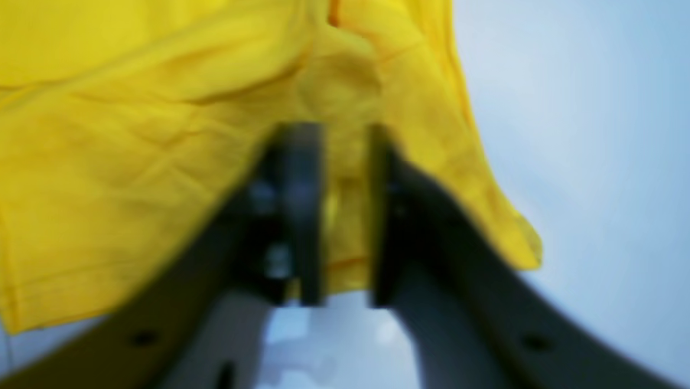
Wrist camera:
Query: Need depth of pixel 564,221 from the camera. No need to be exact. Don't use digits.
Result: twenty-two centimetres
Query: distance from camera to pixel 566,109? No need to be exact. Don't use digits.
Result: twenty-one centimetres
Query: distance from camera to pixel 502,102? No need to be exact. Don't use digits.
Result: twenty-one centimetres
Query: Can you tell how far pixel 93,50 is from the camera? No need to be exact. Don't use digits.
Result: nineteen centimetres
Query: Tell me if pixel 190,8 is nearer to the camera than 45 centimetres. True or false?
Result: true
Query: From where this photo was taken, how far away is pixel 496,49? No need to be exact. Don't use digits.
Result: twenty-one centimetres
